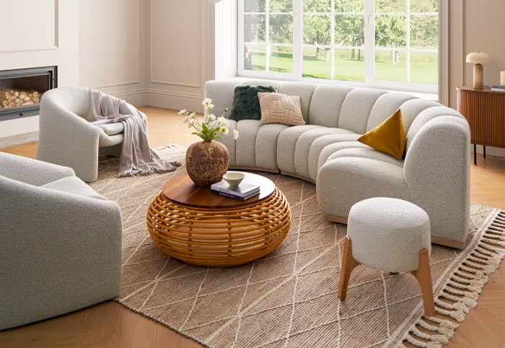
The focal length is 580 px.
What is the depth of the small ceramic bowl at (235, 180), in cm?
370.3
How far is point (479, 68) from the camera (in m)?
5.723
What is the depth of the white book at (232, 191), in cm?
361.7
